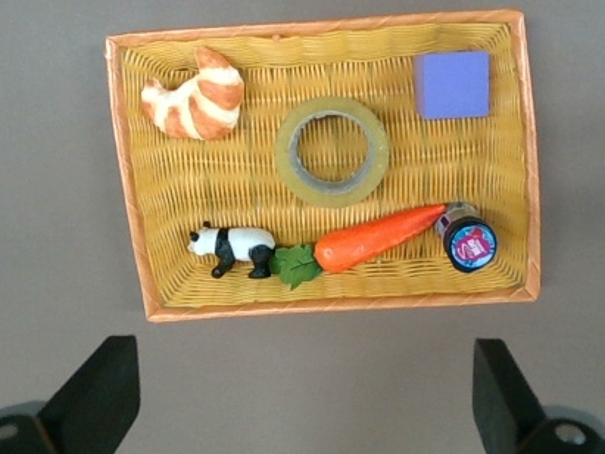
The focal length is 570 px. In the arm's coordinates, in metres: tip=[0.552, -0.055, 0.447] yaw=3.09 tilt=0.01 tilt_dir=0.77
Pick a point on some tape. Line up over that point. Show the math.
Tape: at (330, 152)
Going straight down, the gripper lands at: (336, 174)
Offset right in the picture ≈ -0.006 m
Offset up in the picture ≈ 0.024 m
Picture right, in the arm's axes = (cos(yaw), sin(yaw)) = (cos(3.09), sin(3.09)) = (-0.999, 0.052)
Picture up, in the arm's axes = (-sin(yaw), cos(yaw)) = (-0.052, -0.999)
Move = offset right · picture right + offset up · picture up = -0.006 · (-0.999, 0.052) + 0.024 · (-0.052, -0.999) = (0.005, -0.024) m
Goal = tip + move = (0.552, -0.055) + (0.005, -0.024) = (0.557, -0.079) m
Distance to move = √(0.005² + (-0.024)²) = 0.025 m
Lined up before moving (within 0.02 m)? 0.025 ≥ 0.02, so no
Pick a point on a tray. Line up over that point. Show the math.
Tray: at (130, 179)
Going straight down, the gripper lands at: (336, 174)
Offset right in the picture ≈ -0.200 m
Offset up in the picture ≈ 0.006 m
Picture right, in the arm's axes = (cos(yaw), sin(yaw)) = (cos(3.09), sin(3.09)) = (-0.999, 0.052)
Picture up, in the arm's axes = (-sin(yaw), cos(yaw)) = (-0.052, -0.999)
Move = offset right · picture right + offset up · picture up = -0.200 · (-0.999, 0.052) + 0.006 · (-0.052, -0.999) = (0.199, -0.016) m
Goal = tip + move = (0.552, -0.055) + (0.199, -0.016) = (0.751, -0.071) m
Distance to move = √(0.199² + (-0.016)²) = 0.200 m
Lined up before moving (within 0.02 m)? 0.200 ≥ 0.02, so no
